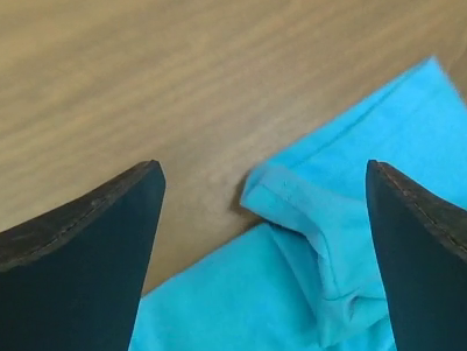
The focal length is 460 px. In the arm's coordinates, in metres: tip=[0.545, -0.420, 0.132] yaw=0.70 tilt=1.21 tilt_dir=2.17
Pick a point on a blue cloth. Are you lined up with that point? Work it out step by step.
Blue cloth: at (282, 311)
Spot straight below the gripper: (222, 207)
Gap right in the image ≈ 0.032 m
Gap up in the image ≈ -0.052 m
Image right, in the arm's axes = (cos(yaw), sin(yaw)) = (cos(0.70), sin(0.70)) = (0.765, 0.644)
Image up, in the arm's axes = (-sin(yaw), cos(yaw)) = (-0.644, 0.765)
Move = gap right × image right + gap up × image up = 0.032 × (0.765, 0.644) + (-0.052) × (-0.644, 0.765) = (0.058, -0.019) m
Goal = tip + move = (0.545, -0.420) + (0.058, -0.019) = (0.603, -0.439) m
Distance to move = √(0.058² + (-0.019)²) = 0.061 m
Lined up (within 0.02 m)? 0.061 ≥ 0.02, so no
